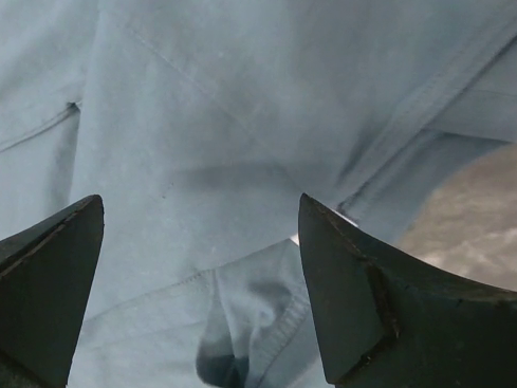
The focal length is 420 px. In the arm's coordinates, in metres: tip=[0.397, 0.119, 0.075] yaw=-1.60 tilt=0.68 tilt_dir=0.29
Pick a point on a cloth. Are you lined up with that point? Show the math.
Cloth: pixel (191, 63)
Going straight down, the gripper lands at: (234, 164)
Error right in the picture ≈ -0.020 m
Error up in the picture ≈ 0.048 m
Picture right, in the arm's axes = (cos(yaw), sin(yaw)) = (cos(-1.60), sin(-1.60)) = (-0.029, -1.000)
Picture up, in the arm's axes = (-sin(yaw), cos(yaw)) = (1.000, -0.029)
Move = error right × picture right + error up × picture up = -0.020 × (-0.029, -1.000) + 0.048 × (1.000, -0.029) = (0.049, 0.019) m
Target = tip + move = (0.397, 0.119) + (0.049, 0.019) = (0.446, 0.138) m
Distance to move = √(0.049² + 0.019²) = 0.053 m
Lined up (within 0.02 m)? 0.053 ≥ 0.02, so no
